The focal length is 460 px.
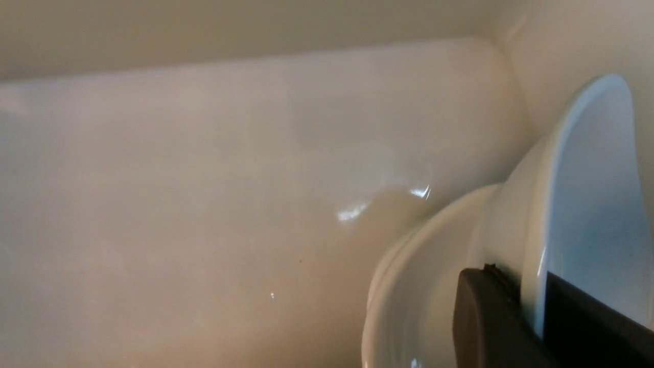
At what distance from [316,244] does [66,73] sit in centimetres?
15.1

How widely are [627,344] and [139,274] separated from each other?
0.191m

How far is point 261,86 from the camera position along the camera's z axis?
0.822ft

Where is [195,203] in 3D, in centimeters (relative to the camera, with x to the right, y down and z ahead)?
(-6.5, 0.7, 22.6)

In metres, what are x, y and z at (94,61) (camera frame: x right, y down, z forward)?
(-0.116, -0.063, 0.230)

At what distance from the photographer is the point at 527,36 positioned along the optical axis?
0.254 meters

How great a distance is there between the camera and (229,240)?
0.735 feet

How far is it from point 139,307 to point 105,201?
0.174ft

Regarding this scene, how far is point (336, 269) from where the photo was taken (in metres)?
0.229

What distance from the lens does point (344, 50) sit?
265mm

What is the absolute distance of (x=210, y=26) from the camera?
22.6 centimetres

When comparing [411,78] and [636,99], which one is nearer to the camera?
[636,99]

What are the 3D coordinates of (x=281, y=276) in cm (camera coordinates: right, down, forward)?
(-2.3, 4.2, 22.3)

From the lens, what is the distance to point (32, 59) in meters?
0.219

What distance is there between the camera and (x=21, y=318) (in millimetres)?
199

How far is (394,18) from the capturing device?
9.95 inches

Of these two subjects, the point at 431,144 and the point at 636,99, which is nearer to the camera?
the point at 636,99

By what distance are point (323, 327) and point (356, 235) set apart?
0.156ft

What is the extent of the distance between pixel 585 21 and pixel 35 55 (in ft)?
0.851

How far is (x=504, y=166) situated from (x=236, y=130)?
0.149 meters
